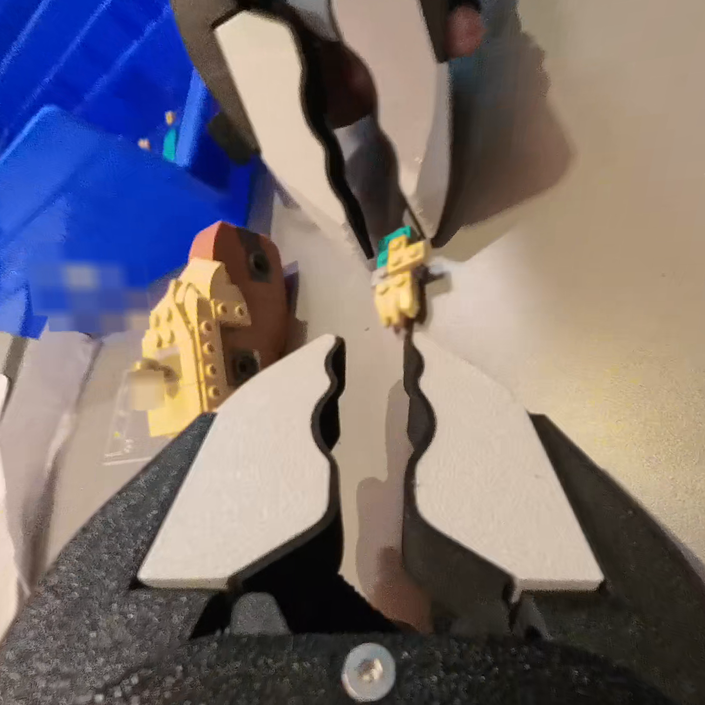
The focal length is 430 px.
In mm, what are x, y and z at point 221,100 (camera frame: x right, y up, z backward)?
(-47, 92, -170)

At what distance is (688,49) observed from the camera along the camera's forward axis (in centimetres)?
14.1

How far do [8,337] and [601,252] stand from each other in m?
0.569

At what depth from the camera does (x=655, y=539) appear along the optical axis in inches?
2.51

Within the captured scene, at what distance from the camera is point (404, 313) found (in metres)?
0.165

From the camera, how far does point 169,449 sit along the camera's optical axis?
0.085m

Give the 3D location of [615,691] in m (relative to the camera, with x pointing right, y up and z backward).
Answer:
(0.029, -0.038, -0.044)

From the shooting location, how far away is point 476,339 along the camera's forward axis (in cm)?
15.0

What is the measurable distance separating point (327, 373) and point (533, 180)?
112 mm

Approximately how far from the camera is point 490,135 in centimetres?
17.9

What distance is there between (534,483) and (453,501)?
0.016 metres

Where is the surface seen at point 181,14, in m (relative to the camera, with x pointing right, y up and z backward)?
(-0.059, 0.117, -0.164)

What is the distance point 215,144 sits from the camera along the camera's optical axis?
0.786 feet

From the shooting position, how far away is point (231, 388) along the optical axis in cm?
17.8

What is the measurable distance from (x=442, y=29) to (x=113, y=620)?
16.8cm

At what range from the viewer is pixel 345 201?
17.0cm
